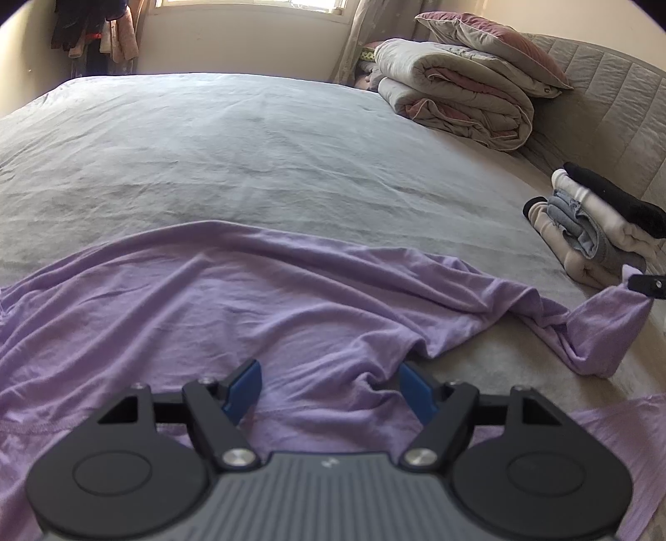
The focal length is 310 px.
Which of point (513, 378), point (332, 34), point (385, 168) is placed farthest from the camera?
point (332, 34)

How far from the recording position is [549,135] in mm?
809

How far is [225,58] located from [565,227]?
91.71 inches

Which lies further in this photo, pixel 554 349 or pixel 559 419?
pixel 554 349

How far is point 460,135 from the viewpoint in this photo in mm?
842

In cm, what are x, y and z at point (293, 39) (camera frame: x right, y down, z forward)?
(-25.5, -181.7, 166.7)

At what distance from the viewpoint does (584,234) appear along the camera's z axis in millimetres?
314

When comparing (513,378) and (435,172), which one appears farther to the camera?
(435,172)

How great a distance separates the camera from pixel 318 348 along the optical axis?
178 mm

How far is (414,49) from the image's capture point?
77.1cm

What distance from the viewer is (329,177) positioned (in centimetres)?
35.2

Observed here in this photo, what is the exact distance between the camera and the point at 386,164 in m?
0.440

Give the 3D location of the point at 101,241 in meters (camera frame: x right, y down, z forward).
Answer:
(-0.181, -0.042, 0.197)

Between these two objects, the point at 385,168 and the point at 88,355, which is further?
the point at 385,168

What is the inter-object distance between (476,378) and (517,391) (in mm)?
108

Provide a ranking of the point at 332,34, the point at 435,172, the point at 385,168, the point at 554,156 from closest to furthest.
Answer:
the point at 385,168
the point at 435,172
the point at 554,156
the point at 332,34

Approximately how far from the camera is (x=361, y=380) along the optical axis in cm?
15.9

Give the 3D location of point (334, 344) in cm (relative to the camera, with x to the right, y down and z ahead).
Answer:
(0.3, 3.0, 18.3)

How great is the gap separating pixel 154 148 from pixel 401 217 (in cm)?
33.0

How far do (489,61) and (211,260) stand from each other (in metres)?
1.058

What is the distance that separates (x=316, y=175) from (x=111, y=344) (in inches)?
11.31

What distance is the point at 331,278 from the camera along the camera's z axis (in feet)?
0.720

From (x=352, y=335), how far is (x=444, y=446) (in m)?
0.128
